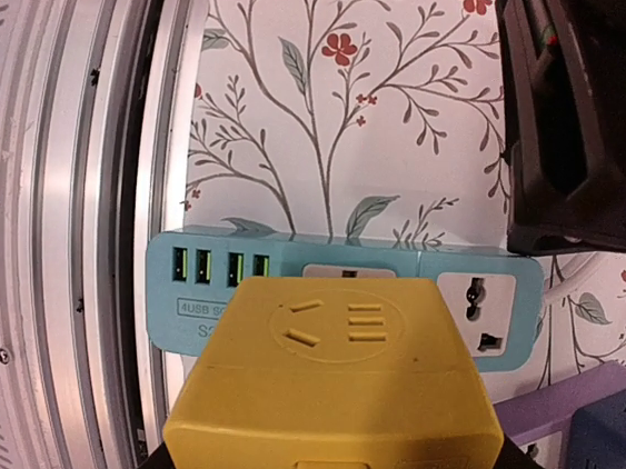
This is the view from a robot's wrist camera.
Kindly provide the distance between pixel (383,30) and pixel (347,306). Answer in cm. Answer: 13.2
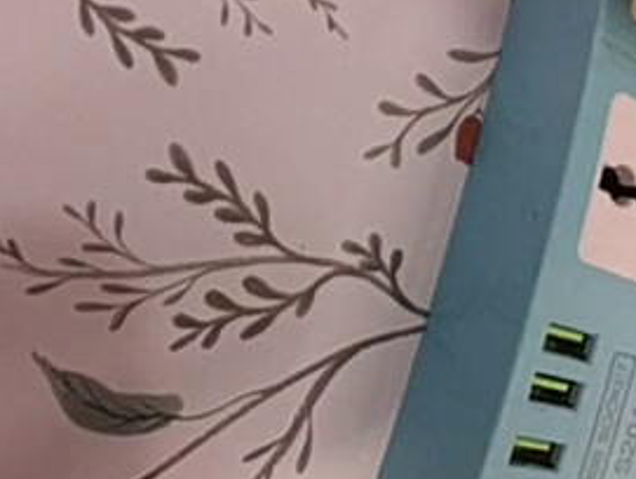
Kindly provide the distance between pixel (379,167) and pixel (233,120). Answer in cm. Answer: 3.2
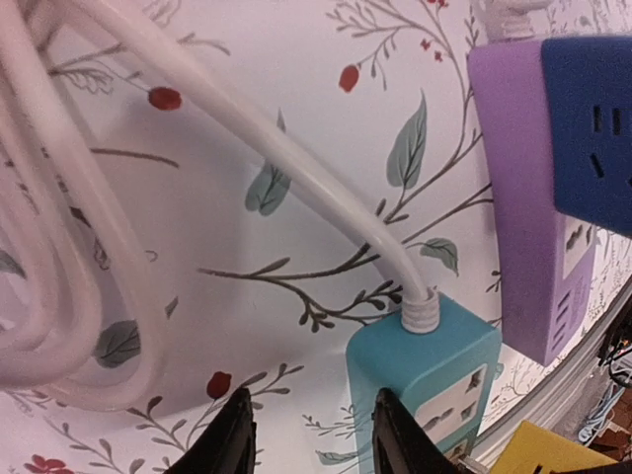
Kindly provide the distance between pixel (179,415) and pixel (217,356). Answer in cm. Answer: 2.7
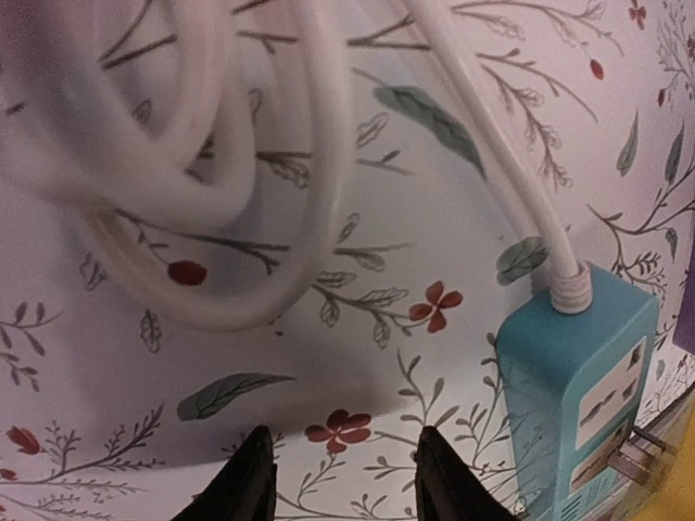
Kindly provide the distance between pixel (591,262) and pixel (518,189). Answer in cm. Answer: 5.0
